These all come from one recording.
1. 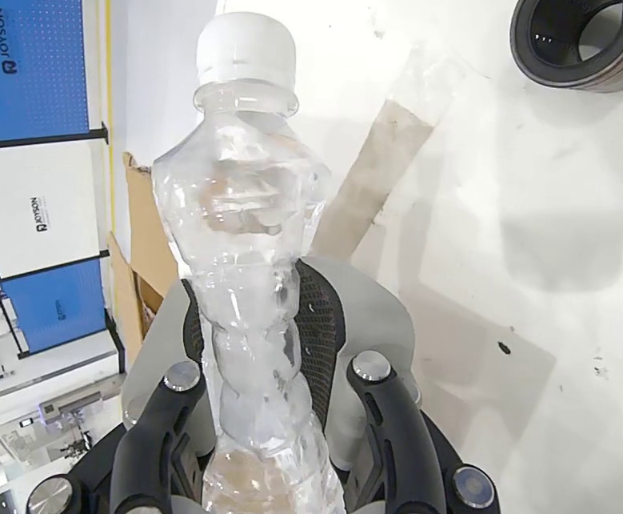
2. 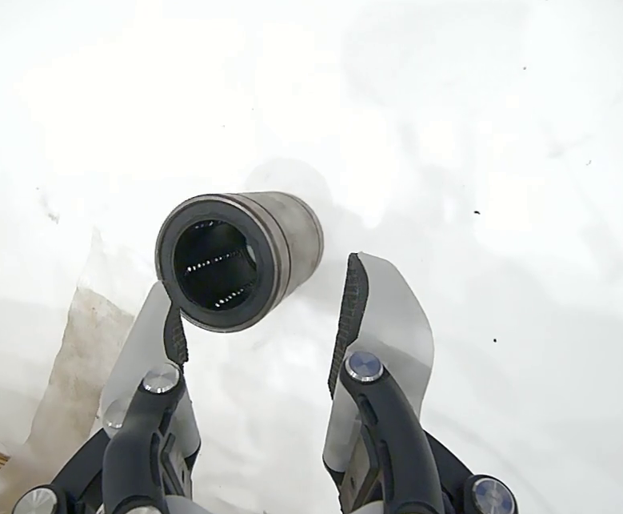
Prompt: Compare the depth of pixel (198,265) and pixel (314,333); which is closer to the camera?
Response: pixel (198,265)

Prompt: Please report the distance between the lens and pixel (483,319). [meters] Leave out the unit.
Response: 0.18

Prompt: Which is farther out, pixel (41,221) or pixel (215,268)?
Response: pixel (41,221)

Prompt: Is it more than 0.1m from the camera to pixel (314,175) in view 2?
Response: Yes

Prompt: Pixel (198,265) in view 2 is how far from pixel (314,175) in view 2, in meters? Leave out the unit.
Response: 0.07

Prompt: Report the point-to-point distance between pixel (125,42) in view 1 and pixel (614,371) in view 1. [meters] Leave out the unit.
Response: 2.76

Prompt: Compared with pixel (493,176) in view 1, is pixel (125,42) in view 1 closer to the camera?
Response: No

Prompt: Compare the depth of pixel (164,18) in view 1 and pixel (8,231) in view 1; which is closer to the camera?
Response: pixel (164,18) in view 1

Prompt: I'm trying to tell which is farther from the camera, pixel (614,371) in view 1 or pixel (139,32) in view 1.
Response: pixel (139,32) in view 1

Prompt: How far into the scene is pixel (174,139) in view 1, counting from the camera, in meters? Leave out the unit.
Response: 2.16

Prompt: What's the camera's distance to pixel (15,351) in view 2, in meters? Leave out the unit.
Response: 0.28

